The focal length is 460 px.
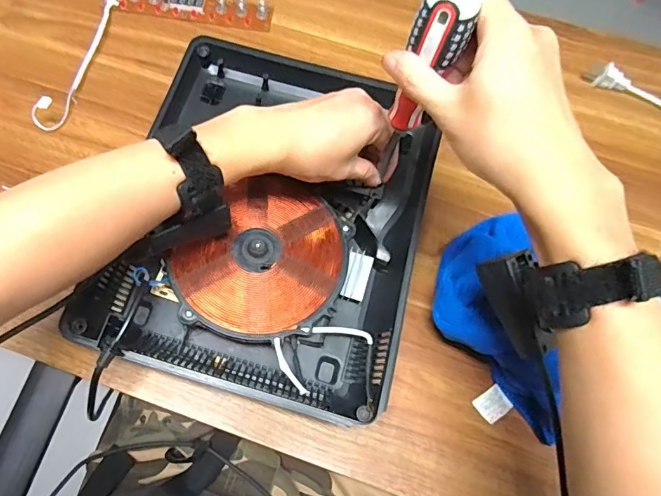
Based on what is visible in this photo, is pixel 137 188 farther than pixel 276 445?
No

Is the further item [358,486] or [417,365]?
[358,486]

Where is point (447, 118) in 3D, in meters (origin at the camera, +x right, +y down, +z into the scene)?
(0.069, -0.078, 0.311)

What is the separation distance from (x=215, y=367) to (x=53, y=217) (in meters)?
0.200

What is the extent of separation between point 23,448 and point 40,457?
0.021m

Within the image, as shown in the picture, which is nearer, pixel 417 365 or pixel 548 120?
pixel 548 120

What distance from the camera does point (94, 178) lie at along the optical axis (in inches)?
10.56

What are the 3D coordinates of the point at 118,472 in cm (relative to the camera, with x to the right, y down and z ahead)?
(-23.5, 25.0, 45.9)

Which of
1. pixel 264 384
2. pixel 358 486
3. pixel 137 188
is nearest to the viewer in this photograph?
pixel 137 188

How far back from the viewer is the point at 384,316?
43.6cm

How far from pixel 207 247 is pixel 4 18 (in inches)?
16.38

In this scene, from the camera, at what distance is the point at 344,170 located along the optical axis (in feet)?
1.301

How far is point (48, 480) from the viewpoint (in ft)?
1.395

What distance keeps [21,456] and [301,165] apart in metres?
0.414

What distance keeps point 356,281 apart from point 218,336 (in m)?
0.136

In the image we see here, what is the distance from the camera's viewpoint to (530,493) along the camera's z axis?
16.08 inches

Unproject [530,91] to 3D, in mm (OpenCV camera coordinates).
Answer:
(108, -85, 291)

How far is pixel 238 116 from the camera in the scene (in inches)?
13.55

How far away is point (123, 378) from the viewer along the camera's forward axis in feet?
1.290

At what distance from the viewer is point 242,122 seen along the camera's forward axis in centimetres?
34.1

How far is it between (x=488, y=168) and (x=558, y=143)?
0.118 ft

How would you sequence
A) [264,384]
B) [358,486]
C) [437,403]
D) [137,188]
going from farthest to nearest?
[358,486] > [437,403] > [264,384] > [137,188]

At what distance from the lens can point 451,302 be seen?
16.81 inches
